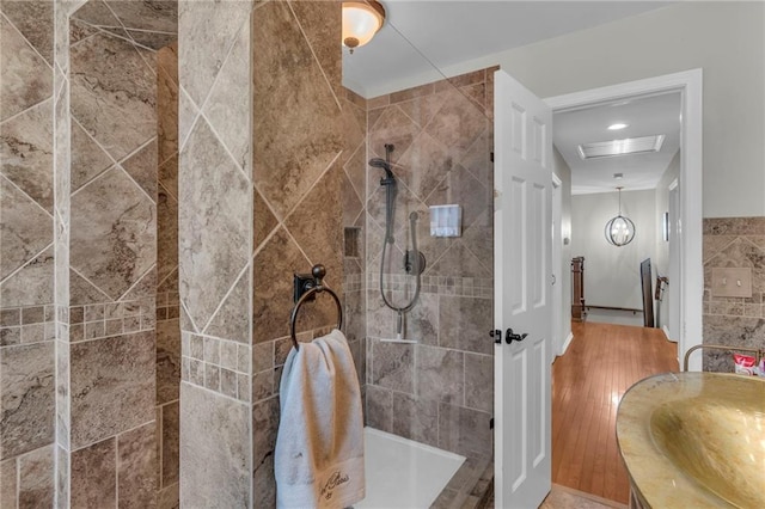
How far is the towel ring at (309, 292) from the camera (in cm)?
84.4
